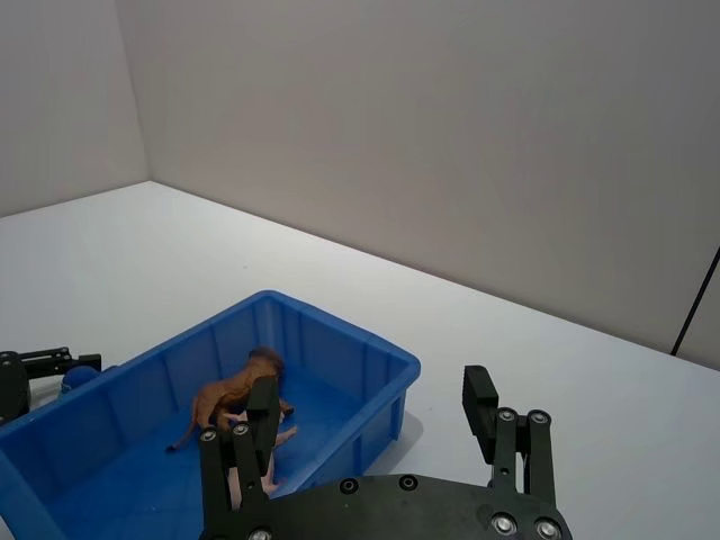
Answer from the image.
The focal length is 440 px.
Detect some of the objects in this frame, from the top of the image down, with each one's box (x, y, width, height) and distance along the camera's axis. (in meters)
- blue plastic bin: [0, 291, 420, 249], 0.328 m
- brown lion figurine: [166, 346, 128, 106], 0.362 m
- blue ball: [61, 366, 39, 28], 0.363 m

